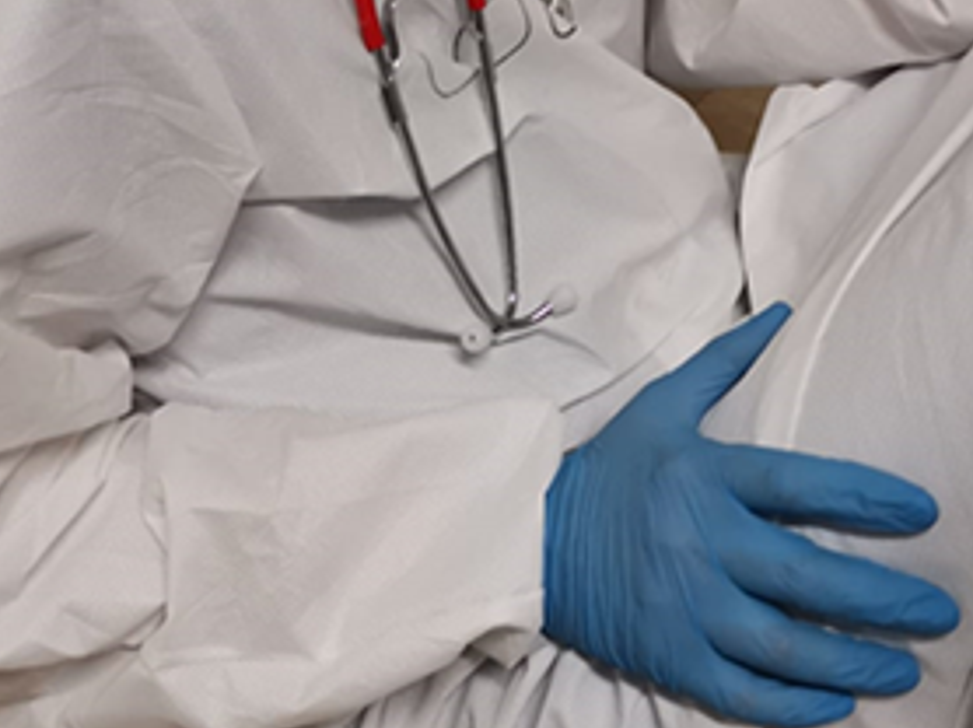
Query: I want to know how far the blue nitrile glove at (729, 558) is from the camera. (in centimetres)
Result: Depth: 97.0 centimetres.
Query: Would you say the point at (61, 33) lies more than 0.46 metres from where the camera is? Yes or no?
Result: yes
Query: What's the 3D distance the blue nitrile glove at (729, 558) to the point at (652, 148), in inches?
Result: I'd say 10.2 inches.
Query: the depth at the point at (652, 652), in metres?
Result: It's roughly 0.974 metres from the lens.
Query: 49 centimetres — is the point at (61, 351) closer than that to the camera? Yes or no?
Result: no
